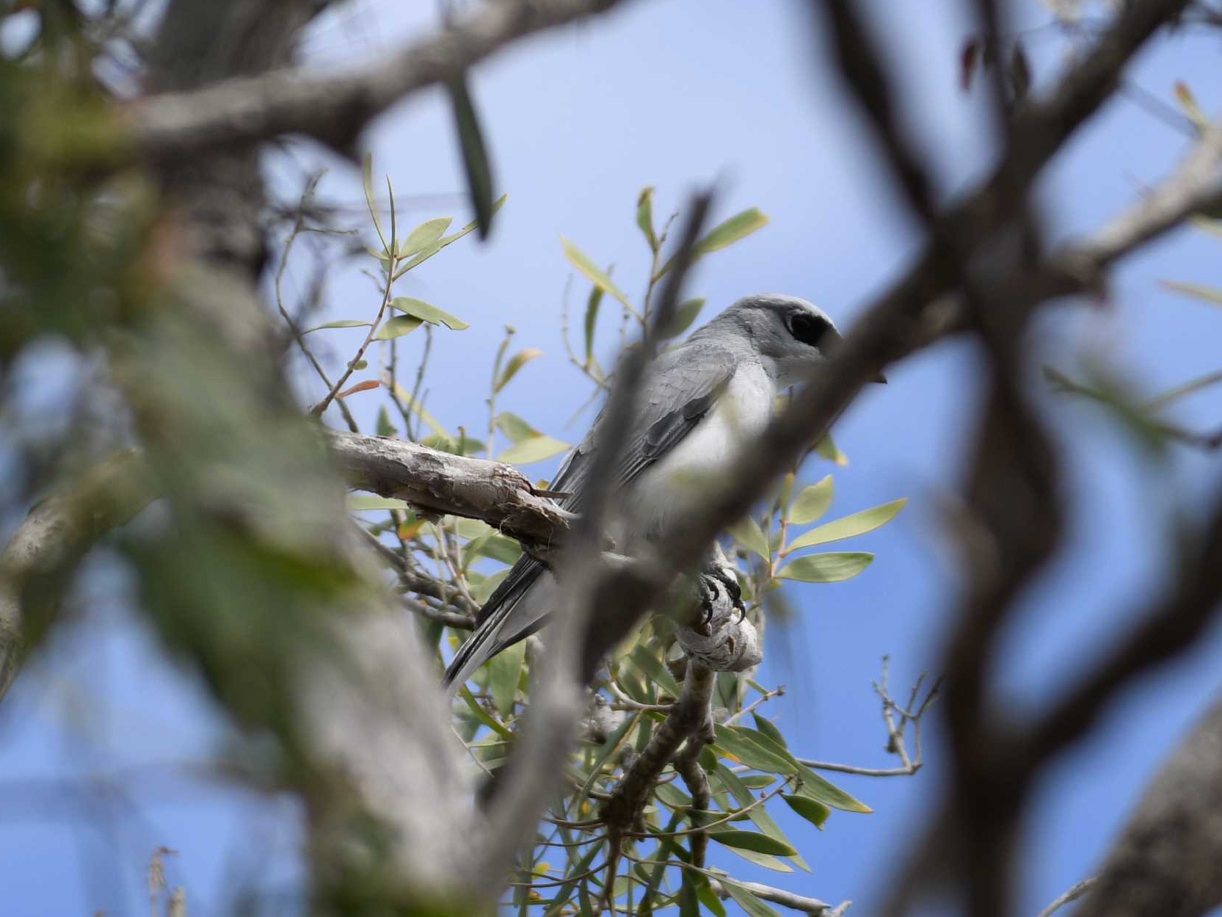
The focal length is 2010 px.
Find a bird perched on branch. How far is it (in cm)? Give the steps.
Location: (668, 444)
Edges: (446, 684), (807, 303)
Span in pixels = sqrt((807 - 446)^2 + (684 - 303)^2) = 525 px
Physical span: about 23.5 cm
Distance = focal length * physical span / span in pixels = 2010 * 23.5 / 525 = 90.0 cm
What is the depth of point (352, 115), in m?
0.426
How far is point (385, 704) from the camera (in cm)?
41.7
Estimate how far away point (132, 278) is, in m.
0.410
